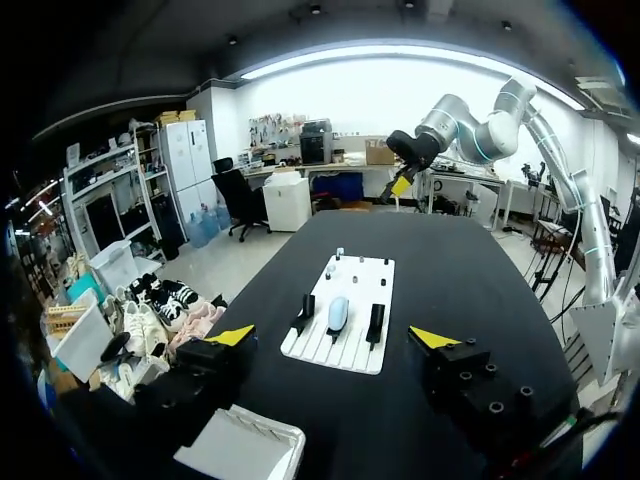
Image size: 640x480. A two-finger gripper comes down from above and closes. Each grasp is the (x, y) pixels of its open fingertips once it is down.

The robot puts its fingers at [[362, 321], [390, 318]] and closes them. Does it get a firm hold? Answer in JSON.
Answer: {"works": true}

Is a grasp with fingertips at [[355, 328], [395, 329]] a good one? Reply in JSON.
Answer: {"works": true}

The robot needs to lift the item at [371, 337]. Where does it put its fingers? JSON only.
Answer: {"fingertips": [[361, 329], [387, 333]]}

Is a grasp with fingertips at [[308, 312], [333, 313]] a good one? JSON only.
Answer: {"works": false, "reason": "finger_hits_object"}

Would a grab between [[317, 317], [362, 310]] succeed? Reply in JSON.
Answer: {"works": true}

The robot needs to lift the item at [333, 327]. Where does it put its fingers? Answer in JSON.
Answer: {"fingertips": [[324, 318], [352, 322]]}

